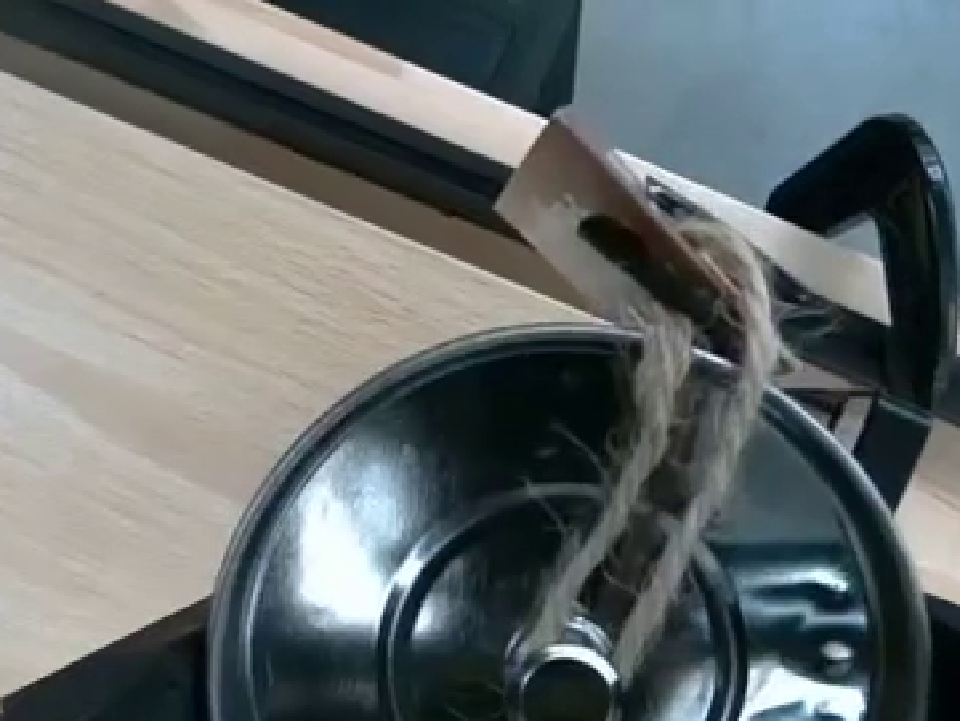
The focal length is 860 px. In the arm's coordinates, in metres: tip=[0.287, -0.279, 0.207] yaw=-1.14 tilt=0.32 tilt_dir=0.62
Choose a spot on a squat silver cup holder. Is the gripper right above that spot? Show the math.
Squat silver cup holder: at (565, 661)
Spot straight below the gripper: (589, 627)
Error right in the image ≈ -0.004 m
Error up in the image ≈ 0.002 m
Image right, in the arm's axes = (cos(yaw), sin(yaw)) = (cos(-1.14), sin(-1.14)) = (0.418, -0.909)
Image up, in the arm's axes = (-sin(yaw), cos(yaw)) = (0.909, 0.418)
Move = error right * image right + error up * image up = -0.004 * (0.418, -0.909) + 0.002 * (0.909, 0.418) = (0.000, 0.004) m
Goal = tip + move = (0.287, -0.279) + (0.000, 0.004) = (0.287, -0.275) m
Length of the move = sqrt(0.000^2 + 0.004^2) = 0.004 m
Lined up (within 0.02 m)? 0.004 < 0.02, so yes
